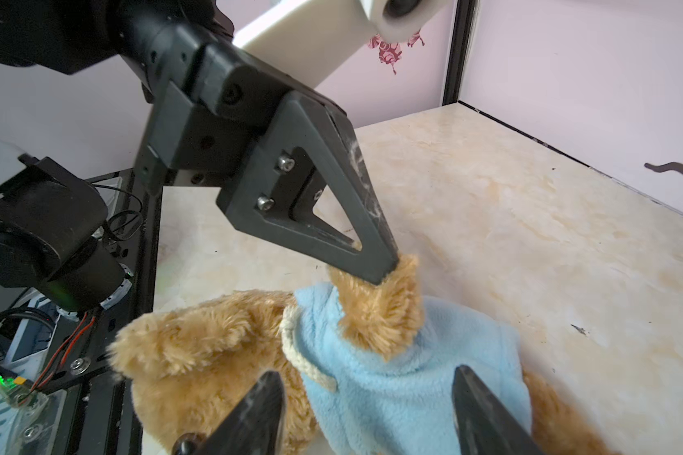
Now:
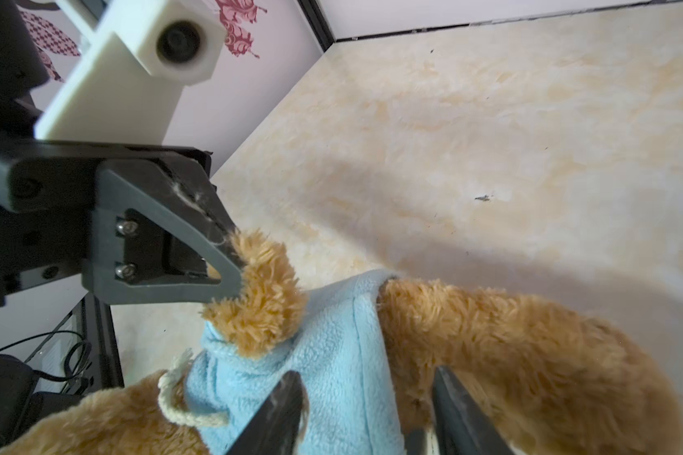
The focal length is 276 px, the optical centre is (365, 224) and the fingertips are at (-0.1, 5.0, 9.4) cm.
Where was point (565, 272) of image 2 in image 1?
[649, 448]
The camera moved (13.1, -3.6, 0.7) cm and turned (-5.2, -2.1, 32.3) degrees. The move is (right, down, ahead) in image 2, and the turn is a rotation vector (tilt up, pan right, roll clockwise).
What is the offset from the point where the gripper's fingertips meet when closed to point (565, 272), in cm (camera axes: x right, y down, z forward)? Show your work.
In image 1: (649, 448)
Lens distortion: small
Without the rotation = (649, 448) rotated by (5.2, 2.1, -32.3) degrees = (729, 235)
Parallax in x = 729 − 565 = 164 px
Pixels from centre = 729 − 365 = 364 px
Depth = (focal length × move right − pixels from centre × move ahead) / parallax = (276 × 13.1 − 364 × 0.7) / 164 = (3615.6 − 254.8) / 164 = 3360.8 / 164 = 20.5 cm
Right of the camera ≈ 14.9 cm
Down from the camera ≈ 3.4 cm
Offset = (right, down, depth) − fingertips = (14.9, 3.4, 20.5) − (-0.1, 5.0, 9.4) = (15.0, -1.6, 11.1) cm
Between the fingers? no
